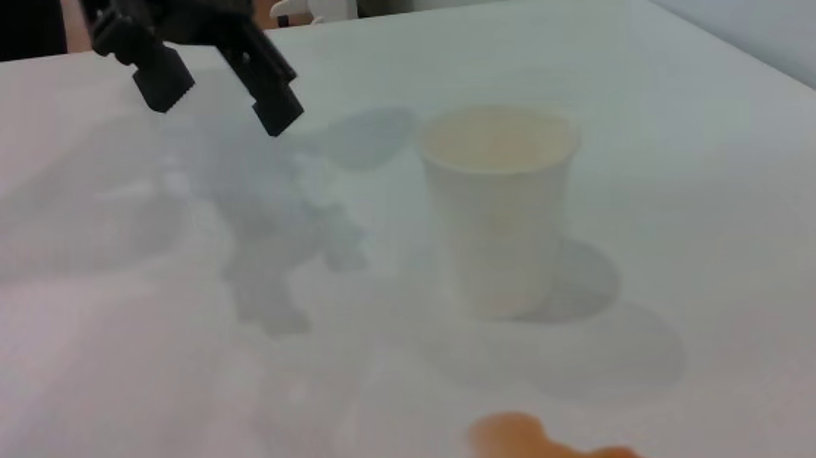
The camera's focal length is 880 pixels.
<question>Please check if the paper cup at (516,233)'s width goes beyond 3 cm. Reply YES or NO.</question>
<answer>YES</answer>
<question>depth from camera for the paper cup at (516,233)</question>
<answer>37.5 cm</answer>
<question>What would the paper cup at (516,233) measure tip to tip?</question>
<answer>9.7 cm</answer>
